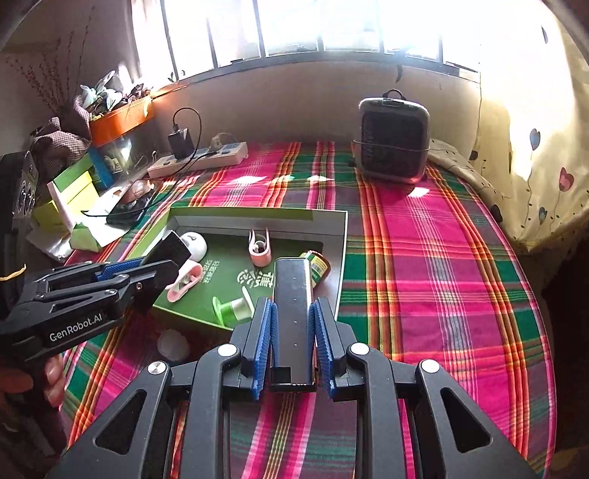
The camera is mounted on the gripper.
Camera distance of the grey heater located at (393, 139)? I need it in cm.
30.2 centimeters
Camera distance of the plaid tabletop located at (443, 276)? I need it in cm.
20.9 centimeters
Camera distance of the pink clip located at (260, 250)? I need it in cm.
24.9 centimeters
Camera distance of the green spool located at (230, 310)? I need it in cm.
18.0 centimeters
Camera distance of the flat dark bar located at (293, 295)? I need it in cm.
12.4 centimeters
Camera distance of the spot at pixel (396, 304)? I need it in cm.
19.3 centimeters
